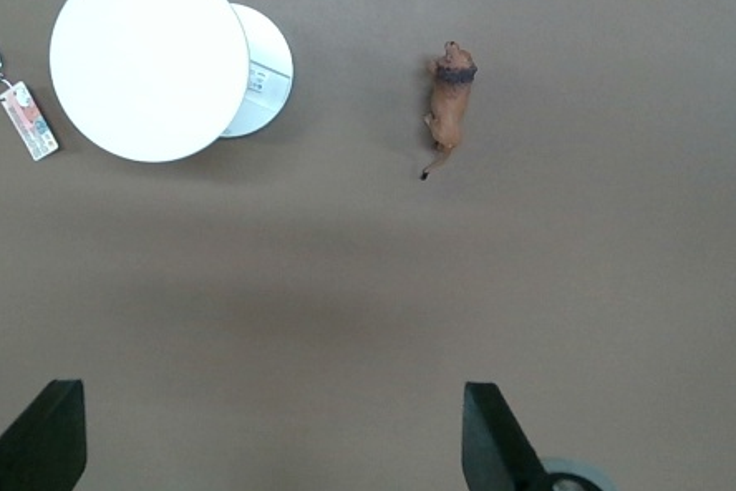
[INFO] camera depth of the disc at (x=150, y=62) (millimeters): 371
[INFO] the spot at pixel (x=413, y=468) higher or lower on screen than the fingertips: lower
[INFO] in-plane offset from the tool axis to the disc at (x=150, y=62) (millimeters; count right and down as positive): (-87, -97)
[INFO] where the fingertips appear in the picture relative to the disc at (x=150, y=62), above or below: below
